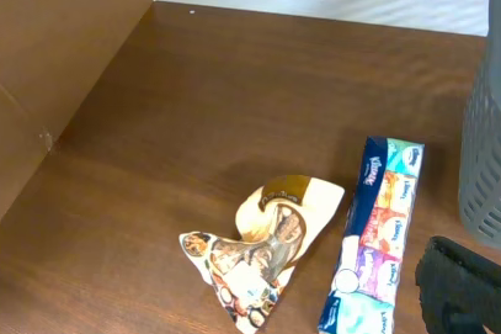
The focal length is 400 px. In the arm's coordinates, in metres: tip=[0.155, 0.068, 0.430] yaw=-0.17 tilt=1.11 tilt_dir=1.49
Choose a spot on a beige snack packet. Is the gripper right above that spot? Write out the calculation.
Beige snack packet: pixel (284, 213)
Going straight down, the gripper lands: below the picture
Offset right in the picture ≈ 0.018 m
Offset up in the picture ≈ 0.187 m
Picture right, in the arm's axes = (cos(yaw), sin(yaw)) = (cos(-0.17), sin(-0.17)) = (0.986, -0.169)
Picture up, in the arm's axes = (-sin(yaw), cos(yaw)) = (0.169, 0.986)
Move = offset right · picture right + offset up · picture up = 0.018 · (0.986, -0.169) + 0.187 · (0.169, 0.986) = (0.049, 0.181) m
New position = tip + move = (0.155, 0.068) + (0.049, 0.181) = (0.204, 0.249) m
Length of the move = √(0.049² + 0.181²) = 0.188 m
Lined up (within 0.02 m)? 0.188 ≥ 0.02, so no
